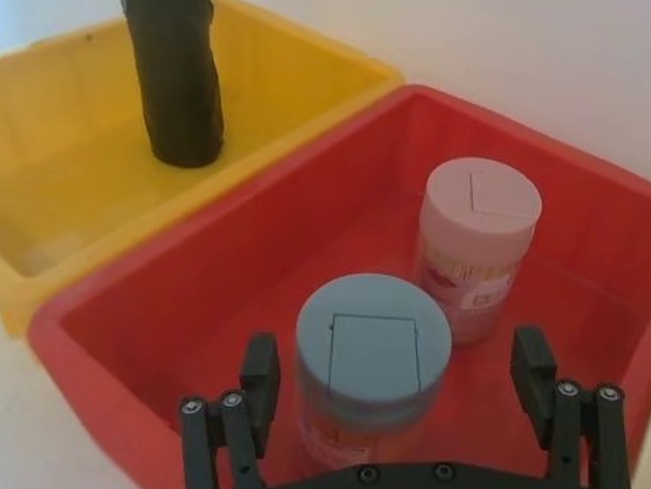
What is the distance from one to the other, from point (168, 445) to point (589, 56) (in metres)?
0.29

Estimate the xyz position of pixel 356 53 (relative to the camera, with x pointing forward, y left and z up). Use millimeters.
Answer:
(331, -19, 114)

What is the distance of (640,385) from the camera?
0.579 feet

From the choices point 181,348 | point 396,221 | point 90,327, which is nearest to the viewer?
point 90,327

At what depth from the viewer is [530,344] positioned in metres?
0.16

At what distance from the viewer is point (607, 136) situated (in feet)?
1.03

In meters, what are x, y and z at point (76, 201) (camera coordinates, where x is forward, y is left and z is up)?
(0.336, 0.145, 0.025)

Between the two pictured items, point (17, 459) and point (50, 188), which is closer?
point (17, 459)

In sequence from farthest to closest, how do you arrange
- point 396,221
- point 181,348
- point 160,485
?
point 396,221
point 181,348
point 160,485

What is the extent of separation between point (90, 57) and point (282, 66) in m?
0.12

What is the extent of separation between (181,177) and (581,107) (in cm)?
24.6

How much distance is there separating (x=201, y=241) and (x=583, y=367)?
184mm

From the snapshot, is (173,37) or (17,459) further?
(173,37)

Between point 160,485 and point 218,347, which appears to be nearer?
point 160,485

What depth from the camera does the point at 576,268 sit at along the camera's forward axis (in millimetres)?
290

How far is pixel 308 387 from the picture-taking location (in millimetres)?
167

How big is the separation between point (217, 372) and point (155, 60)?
0.17 metres

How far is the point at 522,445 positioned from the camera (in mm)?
233

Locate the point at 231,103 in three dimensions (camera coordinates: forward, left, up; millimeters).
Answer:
(405, 67, 102)

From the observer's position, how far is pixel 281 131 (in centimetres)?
38.6

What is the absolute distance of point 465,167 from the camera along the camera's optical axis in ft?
0.76

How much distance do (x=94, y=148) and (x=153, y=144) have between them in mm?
41

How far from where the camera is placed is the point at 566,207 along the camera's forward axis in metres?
0.27
